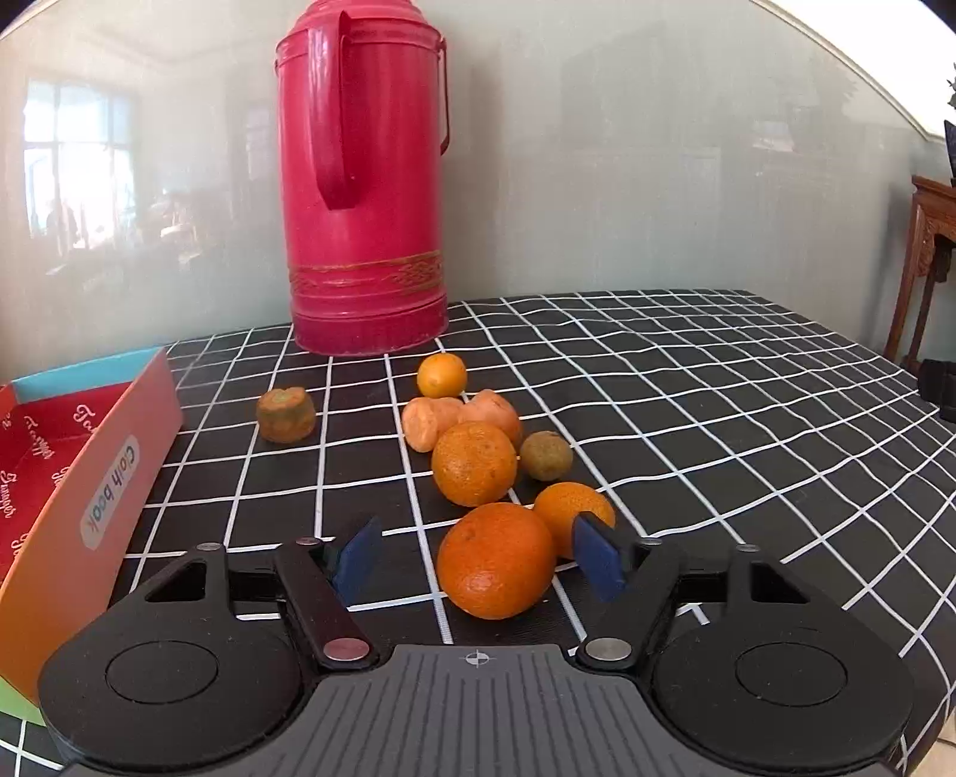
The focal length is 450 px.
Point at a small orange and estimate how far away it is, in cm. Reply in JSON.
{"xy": [496, 557], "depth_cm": 13.6}
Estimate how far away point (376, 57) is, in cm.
23.9
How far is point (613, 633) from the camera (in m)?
0.065
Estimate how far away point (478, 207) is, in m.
0.454
